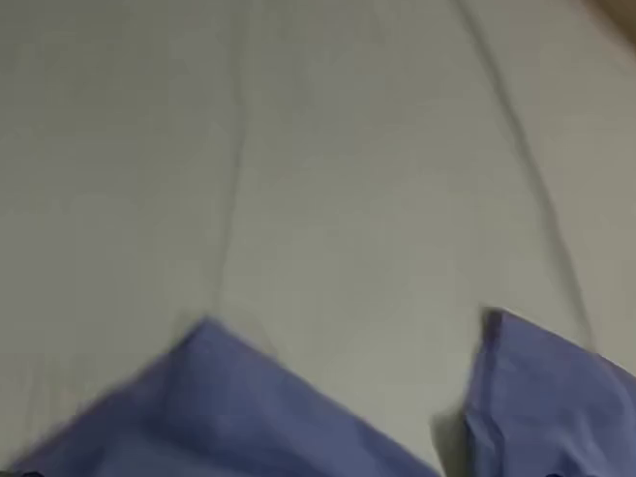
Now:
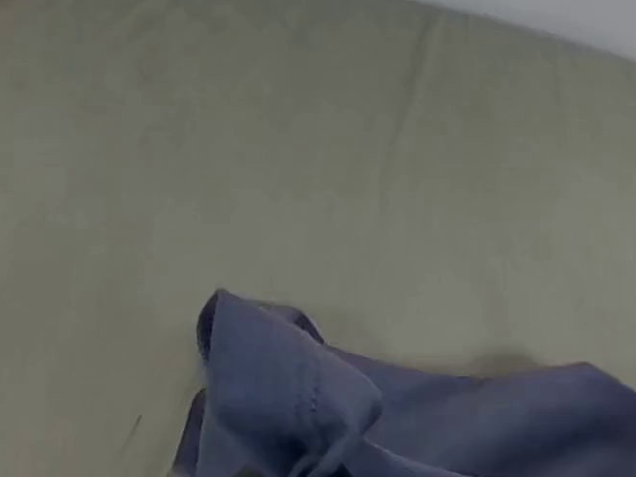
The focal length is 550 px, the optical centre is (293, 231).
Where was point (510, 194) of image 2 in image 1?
[40, 19]
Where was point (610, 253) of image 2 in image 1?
[139, 52]
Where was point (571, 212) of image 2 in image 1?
[108, 23]
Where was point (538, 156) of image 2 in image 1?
out of view
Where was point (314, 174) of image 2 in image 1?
out of view
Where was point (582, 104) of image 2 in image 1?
out of view
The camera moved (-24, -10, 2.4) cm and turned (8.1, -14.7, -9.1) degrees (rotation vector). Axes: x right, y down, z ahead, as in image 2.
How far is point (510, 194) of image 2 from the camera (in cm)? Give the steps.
Same point in image 1: (40, 19)
Lens distortion: too large to triangulate
Estimated depth ≈ 41.3 cm
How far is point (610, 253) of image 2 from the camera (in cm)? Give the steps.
Same point in image 1: (139, 52)
Lens distortion: too large to triangulate
Estimated depth ≈ 38.3 cm
